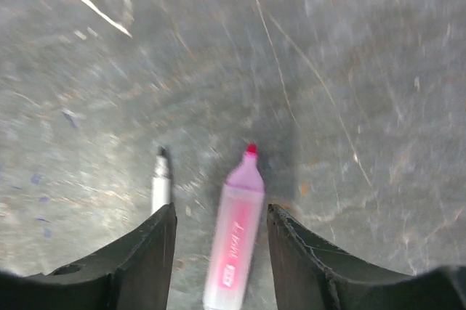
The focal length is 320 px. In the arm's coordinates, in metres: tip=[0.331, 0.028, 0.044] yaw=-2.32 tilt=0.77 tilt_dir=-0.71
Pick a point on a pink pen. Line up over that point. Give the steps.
Pink pen: at (240, 210)
Where the gripper would land: (223, 199)
Offset right in the picture ≈ 0.010 m
Offset up in the picture ≈ -0.006 m
Picture right, in the arm's axes = (cos(yaw), sin(yaw)) = (cos(-2.32), sin(-2.32)) = (-0.681, -0.732)
Picture up, in the arm's axes = (-sin(yaw), cos(yaw)) = (0.732, -0.681)
Move = offset right · picture right + offset up · picture up = 0.010 · (-0.681, -0.732) + (-0.006) · (0.732, -0.681) = (-0.011, -0.003) m
Target = tip + move = (0.331, 0.028) + (-0.011, -0.003) = (0.320, 0.025) m
Distance to move = √((-0.011)² + (-0.003)²) = 0.011 m
Lined up already (within 0.02 m)? 0.011 < 0.02, so yes
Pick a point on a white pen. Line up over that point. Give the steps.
White pen: at (161, 195)
Where the gripper would land: (223, 199)
Offset right in the picture ≈ -0.036 m
Offset up in the picture ≈ 0.001 m
Picture right, in the arm's axes = (cos(yaw), sin(yaw)) = (cos(-2.32), sin(-2.32)) = (-0.681, -0.732)
Picture up, in the arm's axes = (-sin(yaw), cos(yaw)) = (0.732, -0.681)
Move = offset right · picture right + offset up · picture up = -0.036 · (-0.681, -0.732) + 0.001 · (0.732, -0.681) = (0.025, 0.026) m
Target = tip + move = (0.331, 0.028) + (0.025, 0.026) = (0.356, 0.054) m
Distance to move = √(0.025² + 0.026²) = 0.036 m
Lined up already (within 0.02 m)? 0.036 ≥ 0.02, so no
